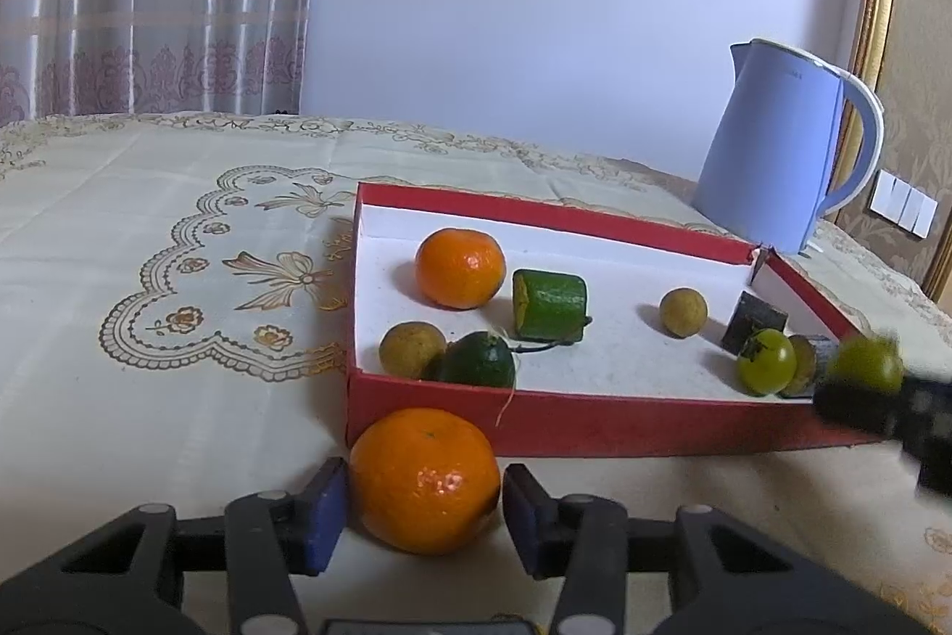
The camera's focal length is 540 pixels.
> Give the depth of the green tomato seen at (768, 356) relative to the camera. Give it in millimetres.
237 millimetres
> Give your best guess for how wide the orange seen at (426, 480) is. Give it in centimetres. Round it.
4 centimetres
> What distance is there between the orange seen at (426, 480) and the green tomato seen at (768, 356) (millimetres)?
206 millimetres
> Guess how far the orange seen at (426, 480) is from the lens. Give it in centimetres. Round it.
13 centimetres
